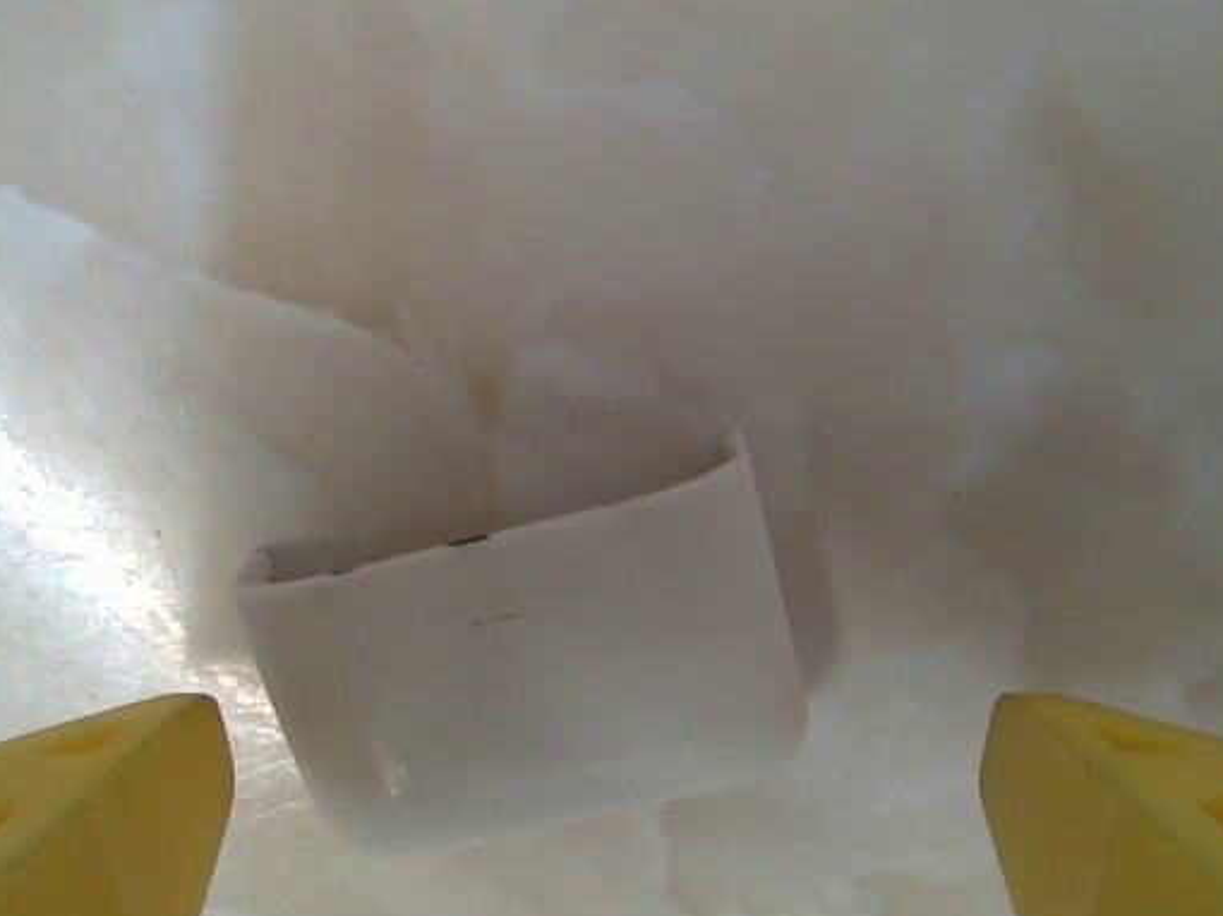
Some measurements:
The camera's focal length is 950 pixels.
Query: Looking at this picture, how long is the white battery cover? I need it in centimeters. Say it as you would aloud.
Result: Five centimetres.
Query: Give me the depth of the white battery cover. I need it in centimeters. Say it as you would aloud.
Result: Nine centimetres.
